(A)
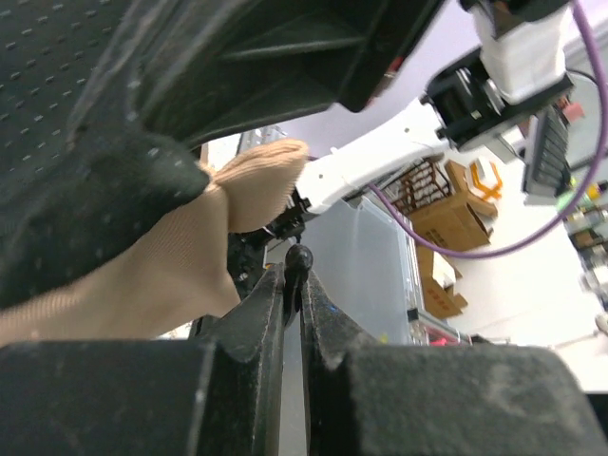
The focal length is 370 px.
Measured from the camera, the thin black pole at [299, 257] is 132 mm away.
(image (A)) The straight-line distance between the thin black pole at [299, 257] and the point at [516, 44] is 274 mm.
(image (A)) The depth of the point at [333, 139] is 813 mm.
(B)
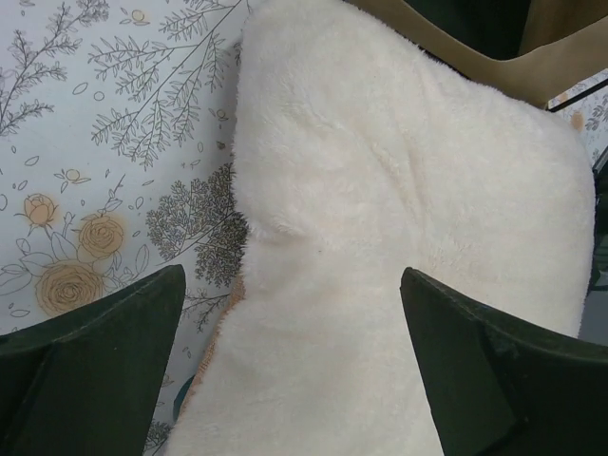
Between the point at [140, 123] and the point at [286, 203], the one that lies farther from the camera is the point at [140, 123].
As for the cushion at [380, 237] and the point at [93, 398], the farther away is the cushion at [380, 237].
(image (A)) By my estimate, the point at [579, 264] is 1959 mm from the camera.
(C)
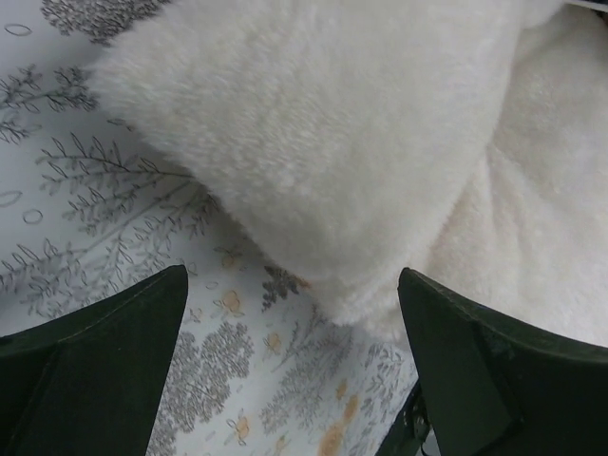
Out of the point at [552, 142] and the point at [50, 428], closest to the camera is the point at [50, 428].
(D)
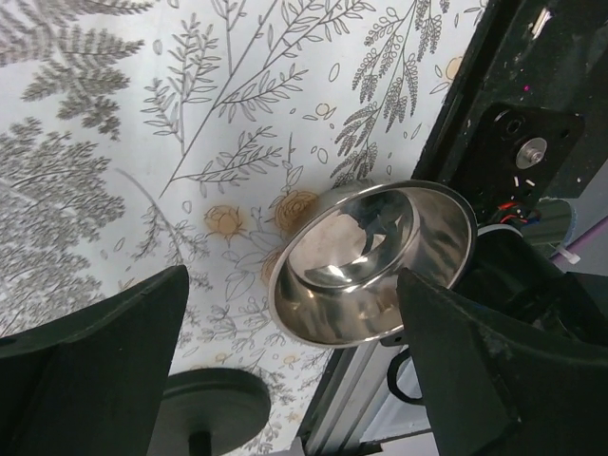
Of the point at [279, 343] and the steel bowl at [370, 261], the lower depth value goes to the steel bowl at [370, 261].
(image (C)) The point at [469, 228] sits 206 mm from the camera.
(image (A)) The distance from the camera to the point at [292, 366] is 566 mm.
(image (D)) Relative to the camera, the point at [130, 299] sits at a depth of 105 mm.
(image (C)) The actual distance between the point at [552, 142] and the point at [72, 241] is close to 278 mm.
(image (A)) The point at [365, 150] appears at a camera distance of 460 mm.
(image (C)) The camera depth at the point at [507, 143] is 237 mm.
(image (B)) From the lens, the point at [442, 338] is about 109 mm away.
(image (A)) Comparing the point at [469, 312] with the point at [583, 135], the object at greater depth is the point at [583, 135].
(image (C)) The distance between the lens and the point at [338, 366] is 355 mm.
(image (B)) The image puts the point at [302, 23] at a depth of 216 mm.
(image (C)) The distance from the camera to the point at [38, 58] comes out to 142 mm.
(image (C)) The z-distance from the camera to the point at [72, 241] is 160 mm.
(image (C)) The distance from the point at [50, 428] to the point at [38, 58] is 138 mm.
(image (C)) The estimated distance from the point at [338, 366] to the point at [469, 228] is 206 mm.
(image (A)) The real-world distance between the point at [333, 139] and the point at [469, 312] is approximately 1803 mm.
